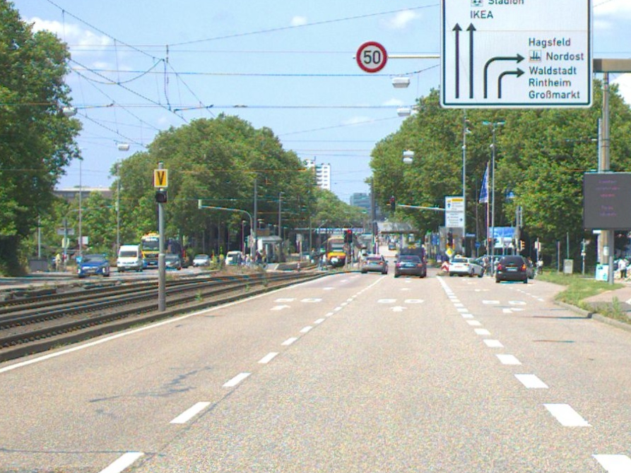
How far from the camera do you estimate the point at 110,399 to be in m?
21.8

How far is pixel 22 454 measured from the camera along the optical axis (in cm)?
1621

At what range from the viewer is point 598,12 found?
55.6 metres

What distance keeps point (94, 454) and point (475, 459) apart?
2.53 metres

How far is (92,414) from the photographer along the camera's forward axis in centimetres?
1982

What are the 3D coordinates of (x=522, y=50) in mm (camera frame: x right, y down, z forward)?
(4774, -4265, 55701)

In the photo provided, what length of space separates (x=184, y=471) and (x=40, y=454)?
5.13ft

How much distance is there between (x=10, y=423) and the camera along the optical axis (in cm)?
1882

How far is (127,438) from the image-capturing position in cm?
1742

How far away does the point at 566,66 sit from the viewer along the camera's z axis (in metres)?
55.7

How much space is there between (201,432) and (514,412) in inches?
132

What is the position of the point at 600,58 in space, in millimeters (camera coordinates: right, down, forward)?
(6570, -4066, 55630)

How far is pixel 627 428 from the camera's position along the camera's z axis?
1924 centimetres

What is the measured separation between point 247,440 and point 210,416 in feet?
7.72

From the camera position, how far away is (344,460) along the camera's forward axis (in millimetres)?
15911

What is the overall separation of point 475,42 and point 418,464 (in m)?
40.6

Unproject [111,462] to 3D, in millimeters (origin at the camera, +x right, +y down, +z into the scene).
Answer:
(-1292, 1425, 15432)

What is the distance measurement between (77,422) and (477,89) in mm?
37612
